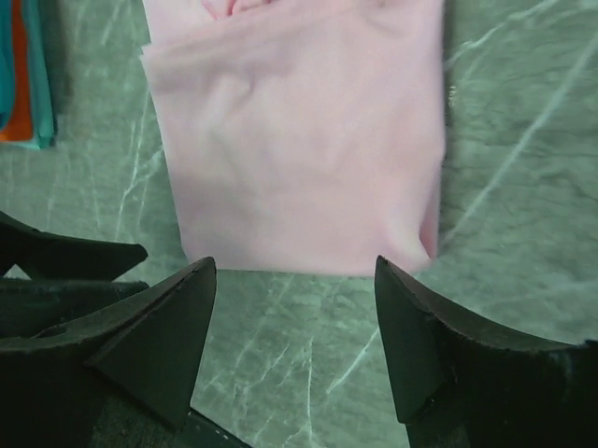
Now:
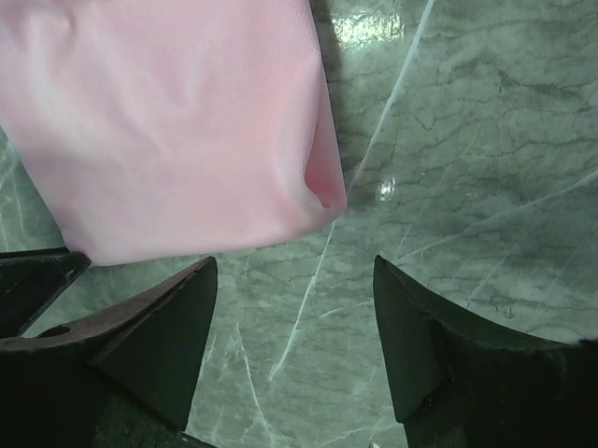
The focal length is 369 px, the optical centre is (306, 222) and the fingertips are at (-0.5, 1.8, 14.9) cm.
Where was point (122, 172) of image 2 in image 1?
[254, 199]
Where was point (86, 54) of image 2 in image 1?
[254, 110]
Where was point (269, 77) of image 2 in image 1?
[399, 156]
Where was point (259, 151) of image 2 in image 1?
[377, 205]
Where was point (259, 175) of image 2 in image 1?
[372, 223]
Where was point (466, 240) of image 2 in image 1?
[528, 302]
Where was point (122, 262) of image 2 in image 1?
[223, 268]
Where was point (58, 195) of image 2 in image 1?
[189, 205]
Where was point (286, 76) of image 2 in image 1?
[413, 157]
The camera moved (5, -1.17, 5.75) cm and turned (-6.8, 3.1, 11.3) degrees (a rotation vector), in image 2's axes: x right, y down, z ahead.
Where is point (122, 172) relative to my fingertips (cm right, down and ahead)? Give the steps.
In image 1: (254, 199)
Lens distortion: small
With the camera's turn undone = (254, 199) rotated by (6.8, -3.1, -11.3) degrees = (225, 167)
Disparity in x = 225 - 122 = 103 px
Pixels from centre = 225 - 306 = -81 px
Depth = (focal length · move right - pixels from centre · move ahead) / disparity = (369 · 5 - (-81) · 5.75) / 103 = (1845 - (-465.75)) / 103 = 2310.75 / 103 = 22.4 cm
Right of the camera = (x - centre x) · depth / focal length = (122 - 306) · 22.4 / 369 = -11.2 cm
Down from the camera = (y - centre y) · depth / focal length = (172 - 222) · 22.4 / 369 = -3.0 cm
From the fingertips = (right, down, depth) - fingertips = (-11.2, -3.0, 22.4) - (-0.5, 1.8, 14.9) = (-10.7, -4.8, 7.5) cm
If I closed now, would that point be between the fingertips? no
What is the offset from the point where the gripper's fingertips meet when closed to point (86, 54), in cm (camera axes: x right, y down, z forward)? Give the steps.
In image 1: (254, 110)
Lens distortion: small
With the camera's turn undone = (254, 110) rotated by (6.8, -3.1, -11.3) degrees = (204, 74)
Disparity in x = 204 - 86 = 118 px
Pixels from centre = 204 - 306 = -102 px
Depth = (focal length · move right - pixels from centre · move ahead) / disparity = (369 · 5 - (-102) · 5.75) / 118 = (1845 - (-586.5)) / 118 = 2431.5 / 118 = 20.6 cm
Right of the camera ≈ -12.5 cm
Down from the camera ≈ -9.5 cm
From the fingertips = (right, down, depth) - fingertips = (-12.5, -9.5, 20.6) - (-0.5, 1.8, 14.9) = (-12.0, -11.3, 5.7) cm
If I closed now, would that point be between the fingertips? no
